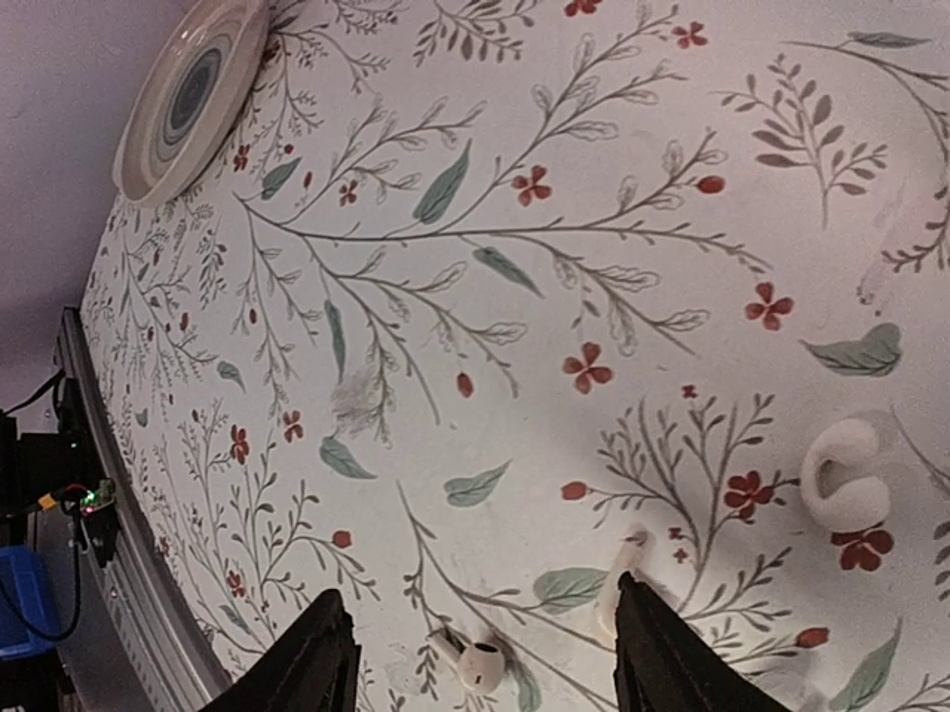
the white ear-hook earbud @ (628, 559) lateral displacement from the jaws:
right 4.1 centimetres
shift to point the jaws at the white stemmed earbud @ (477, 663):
left 0.1 centimetres / down 6.2 centimetres
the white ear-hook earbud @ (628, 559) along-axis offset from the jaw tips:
3.0 centimetres
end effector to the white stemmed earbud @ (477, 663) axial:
2.3 centimetres
